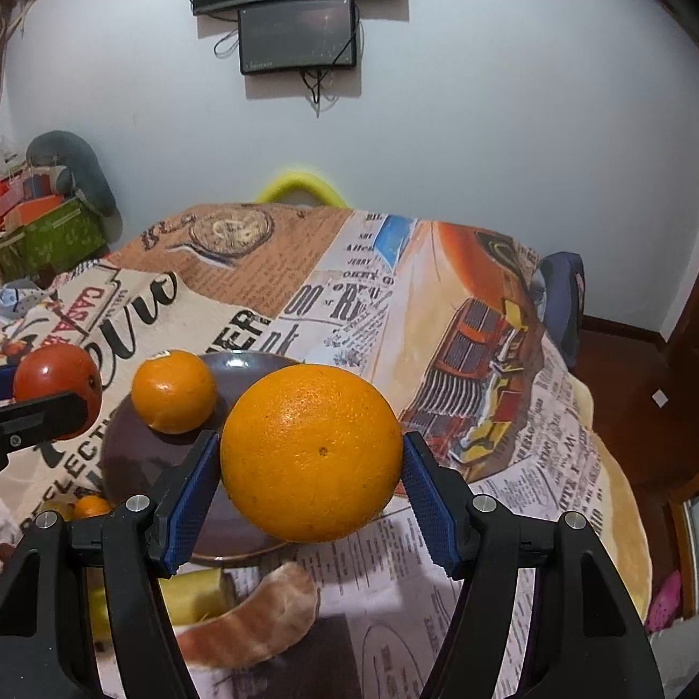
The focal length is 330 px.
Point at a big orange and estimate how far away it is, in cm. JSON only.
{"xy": [310, 452], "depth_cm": 9.4}
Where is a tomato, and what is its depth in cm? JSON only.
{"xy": [50, 370], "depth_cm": 11.4}
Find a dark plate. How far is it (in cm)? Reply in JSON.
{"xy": [136, 452], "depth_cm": 22.4}
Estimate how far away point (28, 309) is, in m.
0.53
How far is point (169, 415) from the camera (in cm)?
21.8
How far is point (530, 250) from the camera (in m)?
0.49
